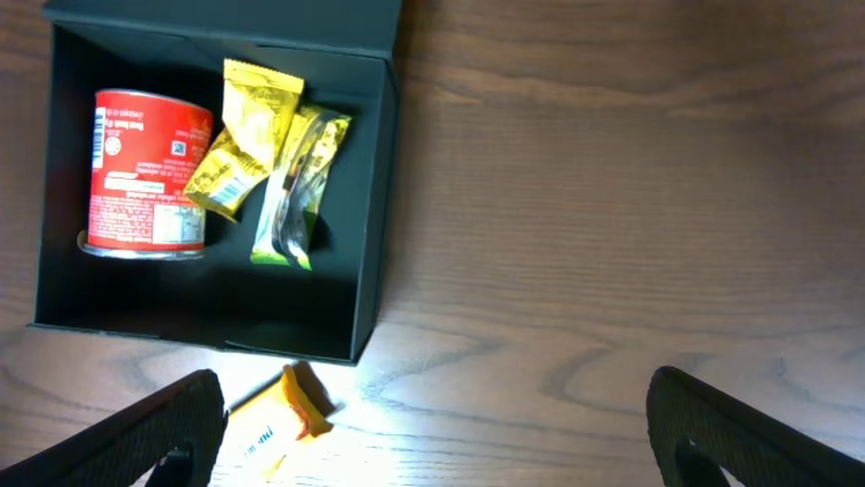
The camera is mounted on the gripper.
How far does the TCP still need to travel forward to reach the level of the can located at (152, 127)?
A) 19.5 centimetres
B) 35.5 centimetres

A)

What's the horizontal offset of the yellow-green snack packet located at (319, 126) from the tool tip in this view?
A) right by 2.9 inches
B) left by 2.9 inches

B)

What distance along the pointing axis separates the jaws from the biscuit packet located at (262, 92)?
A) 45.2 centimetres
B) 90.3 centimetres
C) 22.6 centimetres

C)

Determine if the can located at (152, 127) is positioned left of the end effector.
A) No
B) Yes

B)

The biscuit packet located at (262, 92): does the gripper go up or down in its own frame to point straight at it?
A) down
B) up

B)

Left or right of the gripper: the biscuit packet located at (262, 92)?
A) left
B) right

A)

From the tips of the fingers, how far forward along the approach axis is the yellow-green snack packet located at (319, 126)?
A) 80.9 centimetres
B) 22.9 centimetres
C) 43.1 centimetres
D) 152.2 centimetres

B)

